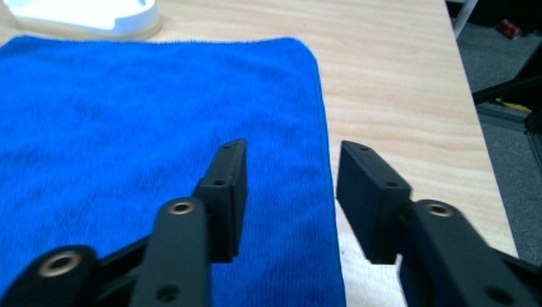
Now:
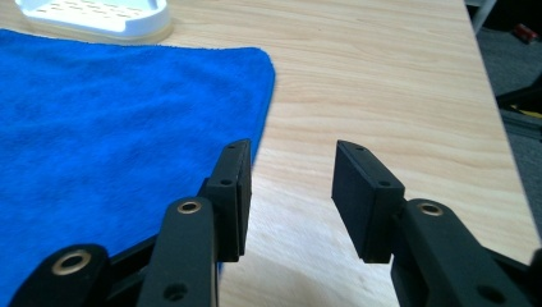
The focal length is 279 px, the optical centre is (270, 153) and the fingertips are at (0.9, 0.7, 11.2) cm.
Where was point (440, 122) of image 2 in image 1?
[418, 109]
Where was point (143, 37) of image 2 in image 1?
[134, 34]
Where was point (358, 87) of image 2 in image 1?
[341, 78]
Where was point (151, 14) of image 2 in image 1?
[140, 12]
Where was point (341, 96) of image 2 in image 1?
[325, 87]
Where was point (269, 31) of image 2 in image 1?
[256, 26]
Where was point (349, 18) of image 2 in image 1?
[333, 13]
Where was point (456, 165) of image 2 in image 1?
[432, 148]
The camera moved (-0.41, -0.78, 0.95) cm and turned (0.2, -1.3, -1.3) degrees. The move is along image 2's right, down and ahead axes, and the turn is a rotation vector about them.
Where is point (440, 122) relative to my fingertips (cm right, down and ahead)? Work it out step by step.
Match in image 1: (418, 109)
Lens distortion: small
Corrected for the turn = (418, 109) rotated by (-0.2, 1.3, 1.3) degrees = (427, 113)
Shift in x = 427 - 440 = -13 px
Pixels from centre = 427 - 270 = 157 px
Depth = (focal length * move right - pixels from centre * move ahead) / shift = (279 * (-0.41) - 157 * 0.95) / (-13) = (-114.39 - 149.15) / (-13) = -263.54 / (-13) = 20.3 cm
Right of the camera = (x - centre x) * depth / focal length = (440 - 270) * 20.3 / 279 = 12.4 cm
Down from the camera = (y - centre y) * depth / focal length = (122 - 153) * 20.3 / 279 = -2.3 cm
Offset = (right, down, depth) - fingertips = (12.4, -2.3, 20.3) - (0.9, 0.7, 11.2) = (11.5, -3.0, 9.1) cm
If I closed now, would that point be between the fingertips? no
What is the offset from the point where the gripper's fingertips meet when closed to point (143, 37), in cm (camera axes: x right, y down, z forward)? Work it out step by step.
Match in image 1: (134, 34)
Lens distortion: small
Corrected for the turn = (134, 34) rotated by (-0.2, 1.3, 1.3) degrees = (145, 33)
Shift in y = 33 - 37 = -4 px, too small to triangulate
Depth by eye ≈ 26.4 cm
Right of the camera = (x - centre x) * depth / focal length = (143 - 270) * 26.4 / 279 = -12.0 cm
Down from the camera = (y - centre y) * depth / focal length = (37 - 153) * 26.4 / 279 = -11.0 cm
Offset = (right, down, depth) - fingertips = (-12.0, -11.0, 26.4) - (0.9, 0.7, 11.2) = (-12.9, -11.7, 15.2) cm
If I closed now, would that point be between the fingertips? no
